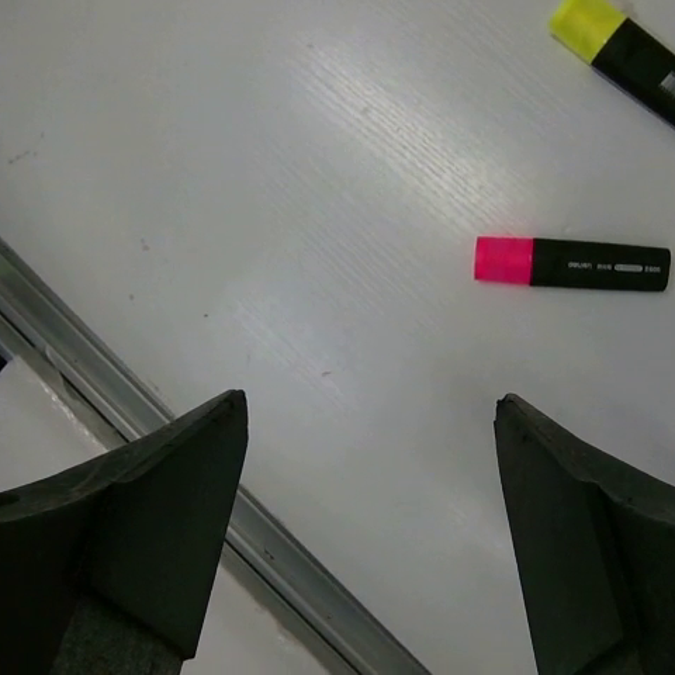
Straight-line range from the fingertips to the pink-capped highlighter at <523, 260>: 0.190m.
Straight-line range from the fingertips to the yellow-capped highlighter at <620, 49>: 0.248m.
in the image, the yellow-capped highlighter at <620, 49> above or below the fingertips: Above.
